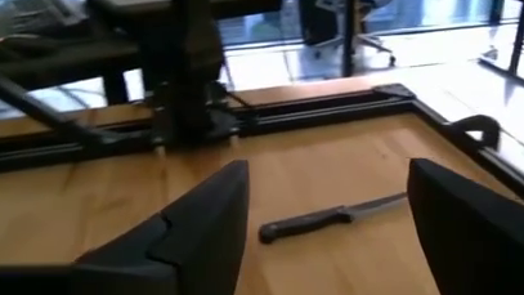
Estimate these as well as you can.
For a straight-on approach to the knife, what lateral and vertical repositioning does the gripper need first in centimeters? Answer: 0.5 centimeters to the left and 22.5 centimeters down, roughly.
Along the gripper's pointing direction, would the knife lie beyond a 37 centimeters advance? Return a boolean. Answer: False
